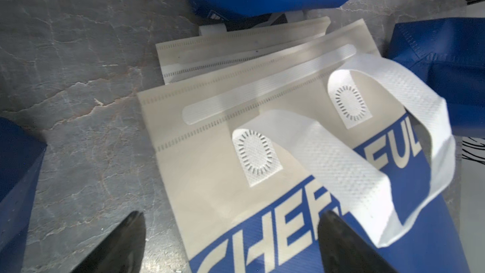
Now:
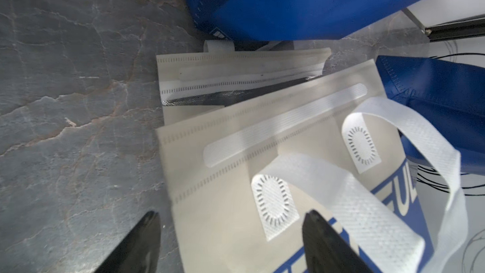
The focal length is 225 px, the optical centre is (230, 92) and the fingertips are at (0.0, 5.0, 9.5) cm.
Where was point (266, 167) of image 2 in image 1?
[244, 124]
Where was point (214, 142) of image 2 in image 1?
[194, 103]
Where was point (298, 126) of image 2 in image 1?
[281, 88]
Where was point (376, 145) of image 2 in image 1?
[366, 101]
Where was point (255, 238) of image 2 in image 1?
[238, 184]
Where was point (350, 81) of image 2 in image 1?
[338, 43]
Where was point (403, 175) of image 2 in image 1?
[401, 129]
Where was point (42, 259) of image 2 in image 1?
[86, 211]
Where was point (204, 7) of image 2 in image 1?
out of view
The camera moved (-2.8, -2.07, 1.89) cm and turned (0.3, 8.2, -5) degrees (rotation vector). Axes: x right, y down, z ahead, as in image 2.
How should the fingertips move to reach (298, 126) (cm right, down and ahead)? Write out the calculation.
Same point in image 1: (281, 88)
Lens distortion: small
With the camera's turn undone = (281, 88) rotated by (-0.3, -8.2, 5) degrees = (248, 92)
Disparity in x = 248 - 298 = -50 px
Pixels from centre = 248 - 230 = 18 px
Depth = (focal length * move right - pixels from centre * move ahead) / disparity = (225 * (-2.8) - 18 * 1.89) / (-50) = (-630 - 34.02) / (-50) = -664.02 / (-50) = 13.3 cm
Right of the camera = (x - centre x) * depth / focal length = (298 - 230) * 13.3 / 225 = 4.0 cm
Down from the camera = (y - centre y) * depth / focal length = (126 - 92) * 13.3 / 225 = 2.0 cm
Offset = (right, down, depth) - fingertips = (4.0, 2.0, 13.3) - (0.0, 5.0, 9.5) = (4.0, -3.0, 3.8) cm
Would closing now pinch that exact spot? no
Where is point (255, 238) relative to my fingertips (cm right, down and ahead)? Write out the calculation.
Same point in image 1: (238, 184)
Lens distortion: small
With the camera's turn undone = (238, 184) rotated by (-0.3, -8.2, 5) degrees = (198, 185)
Disparity in x = 198 - 255 = -57 px
Pixels from centre = 198 - 230 = -32 px
Depth = (focal length * move right - pixels from centre * move ahead) / disparity = (225 * (-2.8) - (-32) * 1.89) / (-57) = (-630 - (-60.48)) / (-57) = -569.52 / (-57) = 10.0 cm
Right of the camera ~ 1.1 cm
Down from the camera ~ 6.1 cm
Offset = (right, down, depth) - fingertips = (1.1, 6.1, 10.0) - (0.0, 5.0, 9.5) = (1.1, 1.1, 0.5) cm
Would closing now pinch that exact spot? maybe
